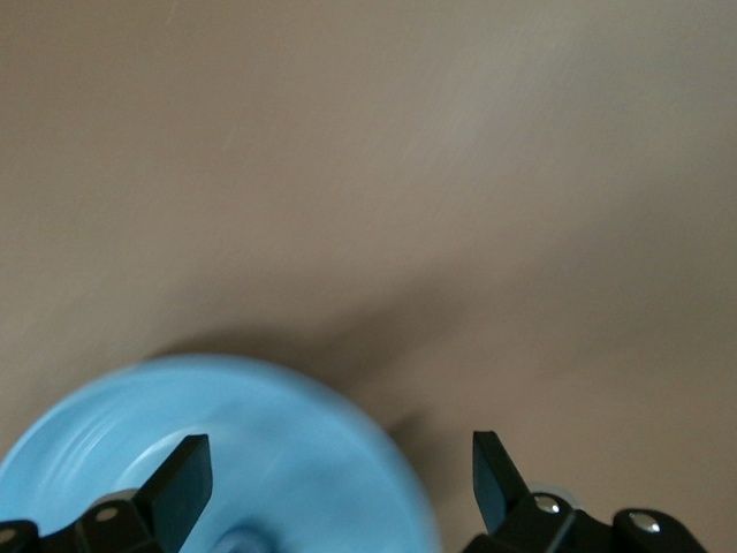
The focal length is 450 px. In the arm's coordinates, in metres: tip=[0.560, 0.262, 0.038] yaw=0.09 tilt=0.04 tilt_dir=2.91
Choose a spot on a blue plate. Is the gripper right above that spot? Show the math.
Blue plate: at (313, 480)
Where the gripper would land: (347, 413)
Error right in the image ≈ -0.017 m
Error up in the image ≈ -0.037 m
Image right, in the arm's axes = (cos(yaw), sin(yaw)) = (cos(0.09), sin(0.09)) = (0.996, 0.090)
Image up, in the arm's axes = (-sin(yaw), cos(yaw)) = (-0.090, 0.996)
Move = error right · image right + error up · image up = -0.017 · (0.996, 0.090) + (-0.037) · (-0.090, 0.996) = (-0.014, -0.038) m
Goal = tip + move = (0.560, 0.262) + (-0.014, -0.038) = (0.546, 0.224) m
Distance to move = √((-0.014)² + (-0.038)²) = 0.040 m
Lined up (within 0.02 m)? 0.040 ≥ 0.02, so no
